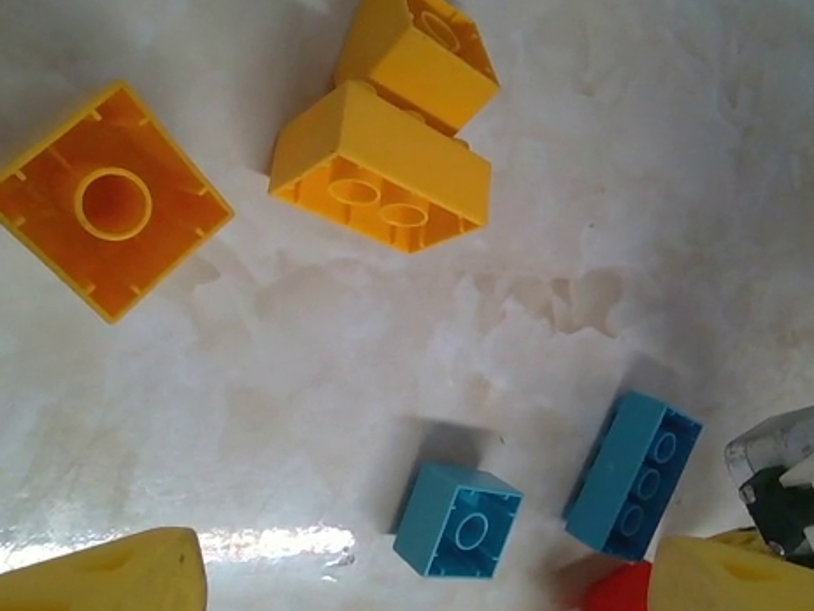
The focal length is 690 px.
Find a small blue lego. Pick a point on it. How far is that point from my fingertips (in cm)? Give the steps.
Where the fingertips would meet: pixel (429, 566), depth ≈ 9.4 cm
Small blue lego: pixel (458, 520), depth ≈ 22.3 cm
Ahead = object depth − fingertip depth = 22.3 − 9.4 = 12.9 cm
Right of the fingertips ≈ 1.1 cm
Down from the fingertips ≈ 3.2 cm
Distance = √(ahead² + right² + down²) = √(12.9² + 1.1² + 3.2²) = 13.3 cm
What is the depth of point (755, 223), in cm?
31.7
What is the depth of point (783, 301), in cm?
34.8
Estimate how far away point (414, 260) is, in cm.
21.4
